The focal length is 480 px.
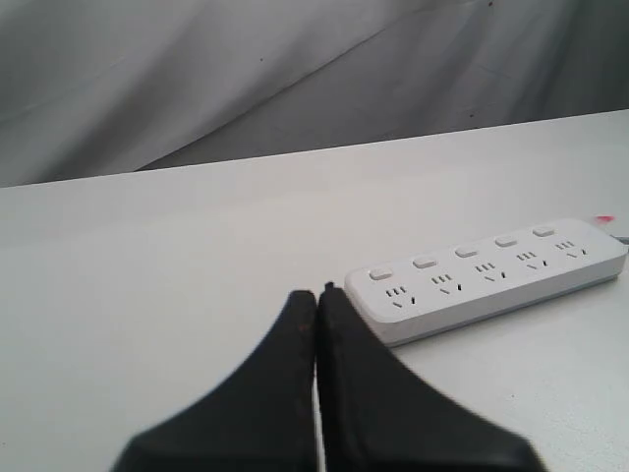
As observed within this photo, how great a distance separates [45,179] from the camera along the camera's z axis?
0.81 m

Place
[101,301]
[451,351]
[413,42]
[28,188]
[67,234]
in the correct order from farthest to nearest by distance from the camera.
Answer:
[413,42], [28,188], [67,234], [101,301], [451,351]

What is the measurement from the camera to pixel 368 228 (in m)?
0.50

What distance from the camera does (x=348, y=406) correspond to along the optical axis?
0.07 metres

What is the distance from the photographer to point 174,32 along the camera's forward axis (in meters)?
0.79

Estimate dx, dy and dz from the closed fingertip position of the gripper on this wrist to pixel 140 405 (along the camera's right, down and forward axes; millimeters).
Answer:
(-118, 97, 209)

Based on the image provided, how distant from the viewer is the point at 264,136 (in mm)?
950

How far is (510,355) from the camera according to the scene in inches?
13.77

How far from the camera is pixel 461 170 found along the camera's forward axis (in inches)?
23.88

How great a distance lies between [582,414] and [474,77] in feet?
2.93

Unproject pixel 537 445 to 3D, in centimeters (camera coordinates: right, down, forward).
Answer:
(13.3, 13.7, 29.0)

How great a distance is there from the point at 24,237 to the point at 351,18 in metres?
0.67

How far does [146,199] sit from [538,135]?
21.20 inches

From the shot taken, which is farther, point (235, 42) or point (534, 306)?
point (235, 42)

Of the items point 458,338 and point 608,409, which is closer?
point 608,409

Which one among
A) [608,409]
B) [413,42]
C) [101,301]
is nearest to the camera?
[608,409]

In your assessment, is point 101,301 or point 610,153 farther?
point 610,153

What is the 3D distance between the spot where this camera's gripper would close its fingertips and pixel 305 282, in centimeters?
31.3

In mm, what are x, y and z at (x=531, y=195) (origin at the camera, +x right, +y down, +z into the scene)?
(245, -21, 546)

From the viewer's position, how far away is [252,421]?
0.208 ft

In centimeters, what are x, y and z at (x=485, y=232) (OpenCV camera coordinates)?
(17.2, 1.8, 48.5)

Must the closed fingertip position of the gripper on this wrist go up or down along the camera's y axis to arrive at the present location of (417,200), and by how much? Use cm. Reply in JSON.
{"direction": "up", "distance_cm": 4.8}

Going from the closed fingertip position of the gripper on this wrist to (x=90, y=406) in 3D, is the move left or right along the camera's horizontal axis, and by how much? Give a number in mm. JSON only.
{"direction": "left", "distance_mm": 151}

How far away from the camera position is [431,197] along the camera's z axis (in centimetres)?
55.4

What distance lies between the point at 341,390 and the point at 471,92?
43.73 inches

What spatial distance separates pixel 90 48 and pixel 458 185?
1.921ft

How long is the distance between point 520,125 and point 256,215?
0.44m
